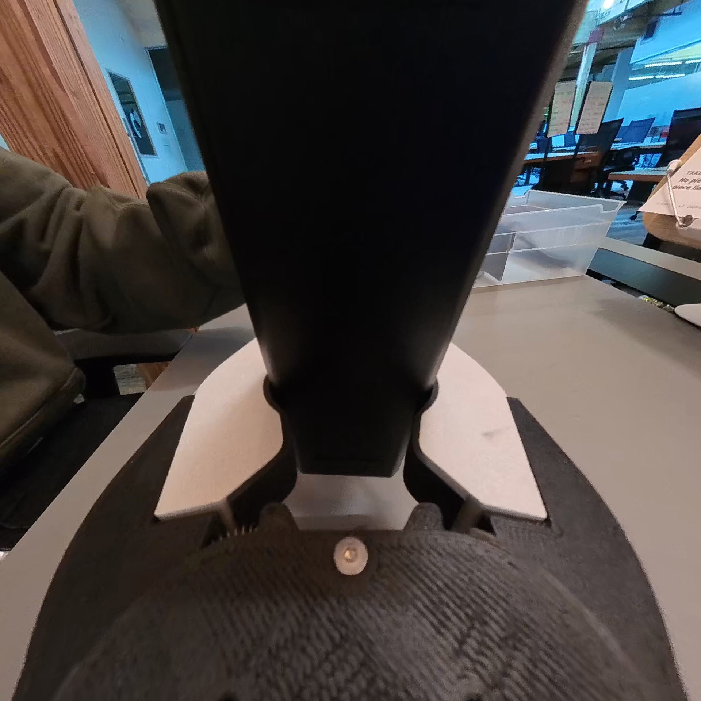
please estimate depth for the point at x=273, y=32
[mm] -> 36 millimeters
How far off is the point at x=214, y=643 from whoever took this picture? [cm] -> 4.1 centimeters
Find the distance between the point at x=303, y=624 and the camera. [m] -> 0.043 meters
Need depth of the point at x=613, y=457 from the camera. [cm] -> 19.3 centimeters
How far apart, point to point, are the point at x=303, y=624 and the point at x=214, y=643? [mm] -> 12 millimeters
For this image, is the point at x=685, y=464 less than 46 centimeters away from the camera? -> yes
